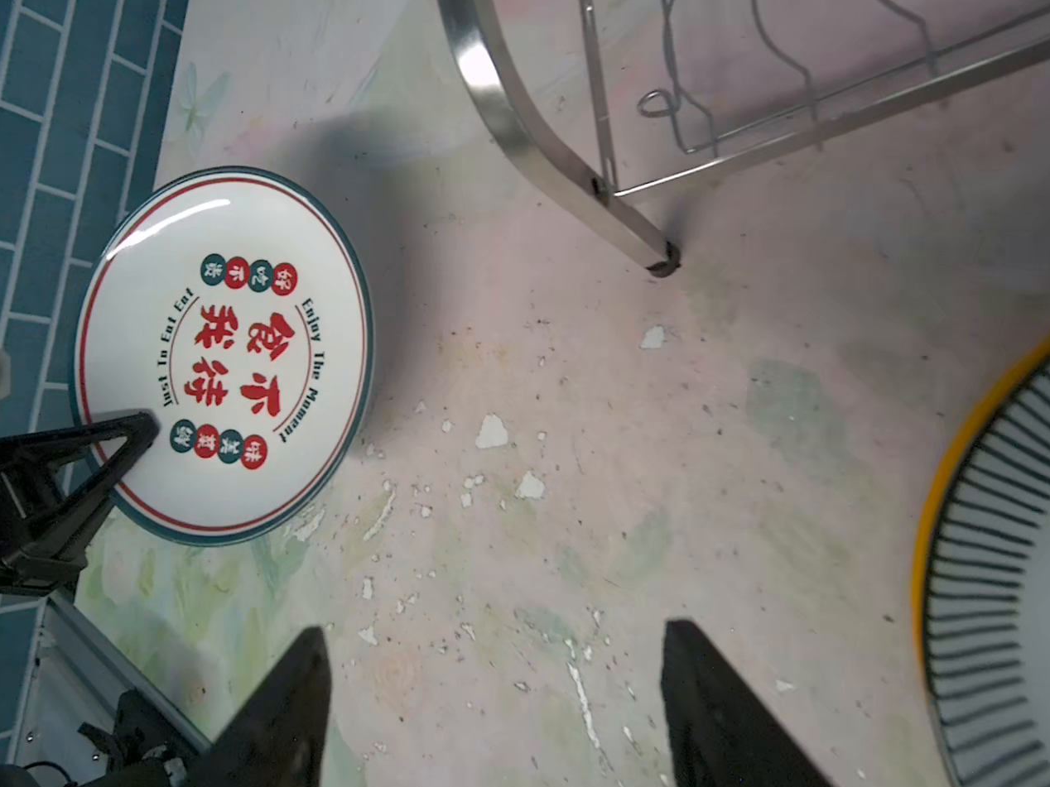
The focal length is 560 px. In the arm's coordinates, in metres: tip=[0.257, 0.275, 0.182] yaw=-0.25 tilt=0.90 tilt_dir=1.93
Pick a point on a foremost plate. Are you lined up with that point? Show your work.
Foremost plate: at (223, 321)
Spot straight below the gripper: (731, 544)
Error right in the picture ≈ -0.254 m
Error up in the picture ≈ 0.106 m
Picture right, in the arm's axes = (cos(yaw), sin(yaw)) = (cos(-0.25), sin(-0.25)) = (0.969, -0.247)
Picture up, in the arm's axes = (-sin(yaw), cos(yaw)) = (0.247, 0.969)
Move = error right · picture right + error up · picture up = -0.254 · (0.969, -0.247) + 0.106 · (0.247, 0.969) = (-0.220, 0.165) m
Goal = tip + move = (0.257, 0.275) + (-0.220, 0.165) = (0.037, 0.440) m
Distance to move = √((-0.220)² + 0.165²) = 0.275 m
Lined up (within 0.02 m)? 0.275 ≥ 0.02, so no
